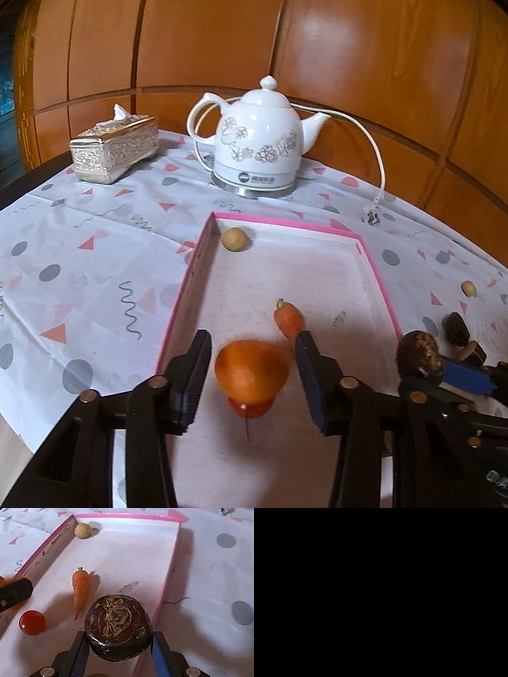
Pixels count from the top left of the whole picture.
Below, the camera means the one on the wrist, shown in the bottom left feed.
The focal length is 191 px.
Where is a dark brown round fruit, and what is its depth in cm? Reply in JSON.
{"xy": [119, 629], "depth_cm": 11.2}
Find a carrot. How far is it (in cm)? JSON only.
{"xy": [80, 590], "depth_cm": 21.0}
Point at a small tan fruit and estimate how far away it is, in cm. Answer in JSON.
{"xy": [82, 530], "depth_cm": 28.8}
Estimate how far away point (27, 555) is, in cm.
31.4
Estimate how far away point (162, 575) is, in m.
0.22
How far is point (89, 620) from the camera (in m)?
0.12
